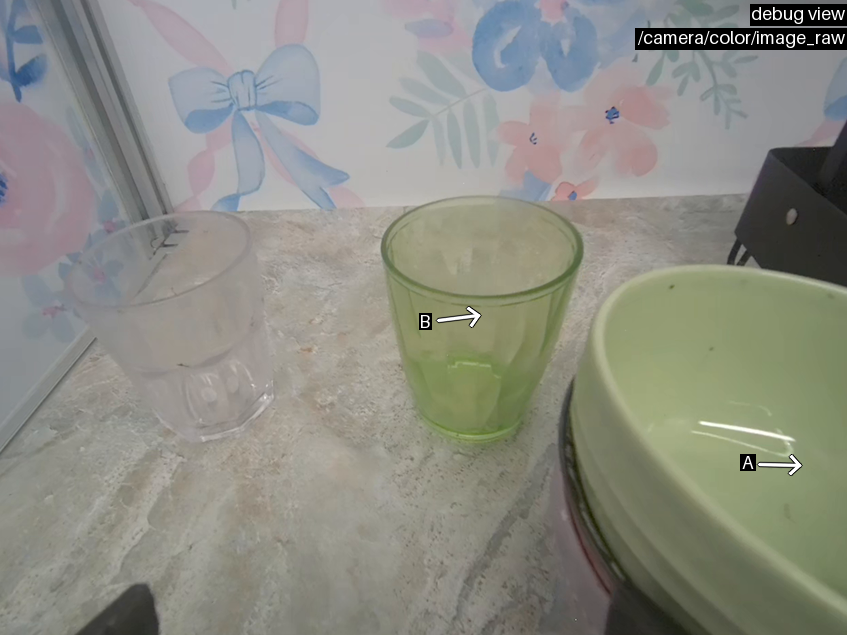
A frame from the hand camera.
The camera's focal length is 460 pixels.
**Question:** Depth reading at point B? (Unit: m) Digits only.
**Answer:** 0.167

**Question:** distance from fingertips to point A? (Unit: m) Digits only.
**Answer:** 0.145

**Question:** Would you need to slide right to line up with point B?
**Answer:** Yes

